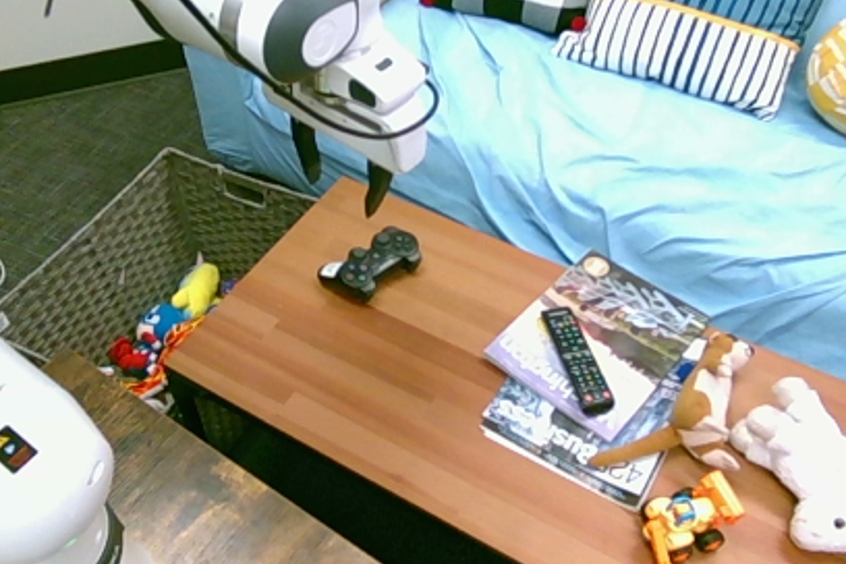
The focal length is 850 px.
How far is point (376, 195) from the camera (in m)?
0.928
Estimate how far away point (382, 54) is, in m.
0.812
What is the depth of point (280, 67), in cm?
69.2
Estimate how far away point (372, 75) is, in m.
0.797
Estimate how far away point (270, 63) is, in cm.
69.2
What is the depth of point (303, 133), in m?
0.941
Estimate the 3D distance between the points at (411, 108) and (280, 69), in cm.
16.9
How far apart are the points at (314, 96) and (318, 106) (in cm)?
1.2
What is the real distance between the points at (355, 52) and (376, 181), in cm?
16.1
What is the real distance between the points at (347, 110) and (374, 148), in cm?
4.7
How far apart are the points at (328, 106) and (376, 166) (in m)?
0.080
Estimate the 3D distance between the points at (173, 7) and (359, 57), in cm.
17.7
